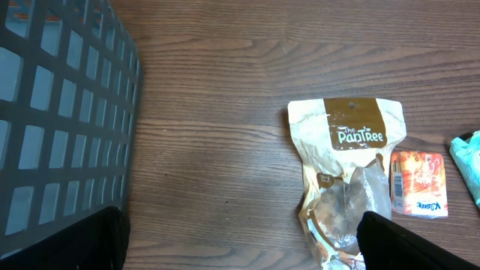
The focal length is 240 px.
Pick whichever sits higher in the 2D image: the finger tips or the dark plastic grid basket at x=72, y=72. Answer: the dark plastic grid basket at x=72, y=72
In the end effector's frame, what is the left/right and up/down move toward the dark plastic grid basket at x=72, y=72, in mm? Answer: left: 122 mm, then up: 36 mm
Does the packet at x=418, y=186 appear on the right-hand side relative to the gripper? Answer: yes
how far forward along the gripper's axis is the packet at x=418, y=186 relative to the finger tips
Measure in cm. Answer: ~16.3 cm
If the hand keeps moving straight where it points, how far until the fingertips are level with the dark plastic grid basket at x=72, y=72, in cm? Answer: ~10.7 cm
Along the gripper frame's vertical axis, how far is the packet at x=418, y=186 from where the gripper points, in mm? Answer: down: 109 mm
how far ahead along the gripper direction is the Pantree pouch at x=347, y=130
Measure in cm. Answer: ~18.4 cm
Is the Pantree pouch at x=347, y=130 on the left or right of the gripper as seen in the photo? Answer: right
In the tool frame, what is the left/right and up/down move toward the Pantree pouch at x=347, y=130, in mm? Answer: right: 123 mm, then down: 46 mm
